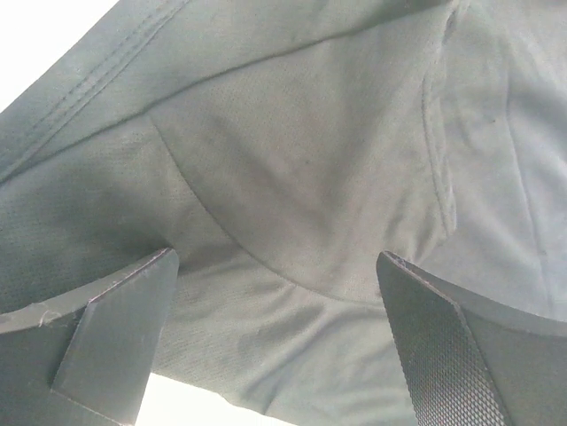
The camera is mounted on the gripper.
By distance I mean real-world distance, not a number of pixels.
* **the spot at x=39, y=15 ↔ the spot at x=282, y=325 distance:** 16.5 centimeters
* **the spot at x=282, y=325 camera depth:** 18.9 centimeters
* **the spot at x=324, y=264 depth (from camera):** 19.1 centimeters
* **the spot at x=39, y=15 range from camera:** 10.3 centimeters
* **3D distance between the spot at x=324, y=264 and the spot at x=301, y=275:** 1.4 centimeters
* **the spot at x=151, y=126 or the spot at x=301, y=275 farther away:** The spot at x=301, y=275
* **line length the spot at x=37, y=330 to the spot at x=151, y=126:** 8.4 centimeters
